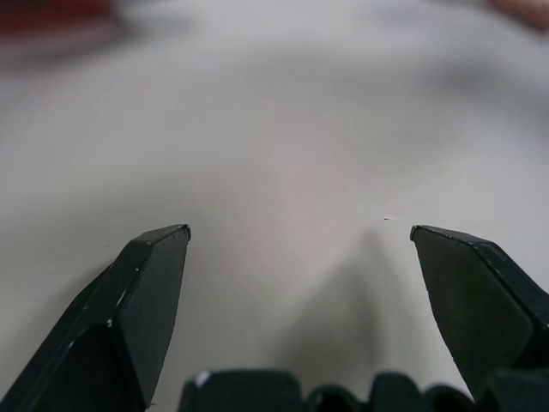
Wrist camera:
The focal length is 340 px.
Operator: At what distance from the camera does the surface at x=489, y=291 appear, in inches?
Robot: About 2.6in
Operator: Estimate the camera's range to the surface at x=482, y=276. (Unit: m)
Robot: About 0.069m
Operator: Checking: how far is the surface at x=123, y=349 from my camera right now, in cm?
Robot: About 6.0cm
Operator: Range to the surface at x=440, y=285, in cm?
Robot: About 8.6cm
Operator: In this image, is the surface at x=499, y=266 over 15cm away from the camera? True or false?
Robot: False
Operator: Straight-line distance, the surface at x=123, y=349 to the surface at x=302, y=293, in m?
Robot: About 0.061m
